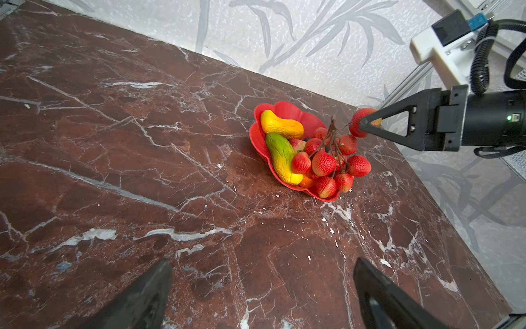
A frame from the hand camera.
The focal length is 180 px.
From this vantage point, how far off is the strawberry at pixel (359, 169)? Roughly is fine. 32 cm
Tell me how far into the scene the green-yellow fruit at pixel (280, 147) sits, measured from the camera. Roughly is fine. 38 cm
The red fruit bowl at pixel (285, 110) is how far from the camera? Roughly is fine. 47 cm
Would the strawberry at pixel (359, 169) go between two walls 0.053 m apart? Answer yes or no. yes
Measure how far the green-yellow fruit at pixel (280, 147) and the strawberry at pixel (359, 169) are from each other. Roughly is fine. 15 cm
